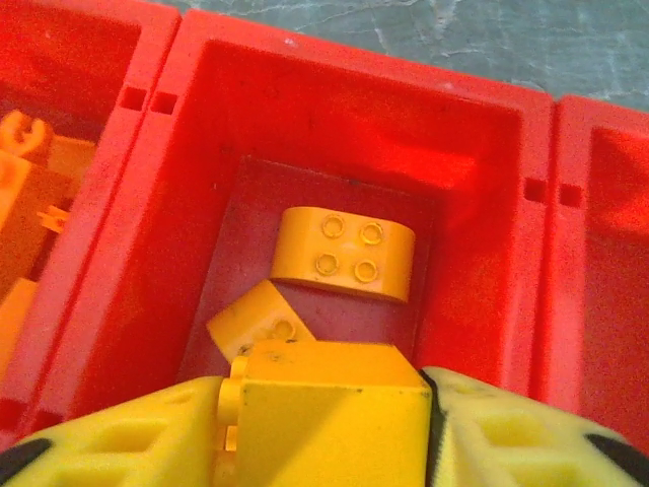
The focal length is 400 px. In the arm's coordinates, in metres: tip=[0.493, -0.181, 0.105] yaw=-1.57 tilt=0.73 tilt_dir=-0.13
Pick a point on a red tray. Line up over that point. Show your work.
Red tray: pixel (82, 60)
Going straight down, the gripper lands at: (324, 392)
Error right in the picture ≈ -0.085 m
Error up in the picture ≈ 0.114 m
Picture right, in the arm's axes = (cos(yaw), sin(yaw)) = (cos(-1.57), sin(-1.57)) = (0.001, -1.000)
Picture up, in the arm's axes = (-sin(yaw), cos(yaw)) = (1.000, 0.001)
Move = error right × picture right + error up × picture up = -0.085 × (0.001, -1.000) + 0.114 × (1.000, 0.001) = (0.114, 0.085) m
New position = tip + move = (0.493, -0.181) + (0.114, 0.085) = (0.607, -0.096) m
Length of the move = √(0.114² + 0.085²) = 0.142 m
Lined up already (within 0.02 m)? 0.142 ≥ 0.02, so no
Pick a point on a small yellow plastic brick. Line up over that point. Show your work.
Small yellow plastic brick: pixel (328, 249)
Going straight down, the gripper lands at: (324, 392)
Error right in the picture ≈ 0.008 m
Error up in the picture ≈ 0.050 m
Picture right, in the arm's axes = (cos(yaw), sin(yaw)) = (cos(-1.57), sin(-1.57)) = (0.001, -1.000)
Picture up, in the arm's axes = (-sin(yaw), cos(yaw)) = (1.000, 0.001)
Move = error right × picture right + error up × picture up = 0.008 × (0.001, -1.000) + 0.050 × (1.000, 0.001) = (0.050, -0.008) m
New position = tip + move = (0.493, -0.181) + (0.050, -0.008) = (0.543, -0.189) m
Length of the move = √(0.050² + (-0.008)²) = 0.051 m
Lined up already (within 0.02 m)? 0.051 ≥ 0.02, so no
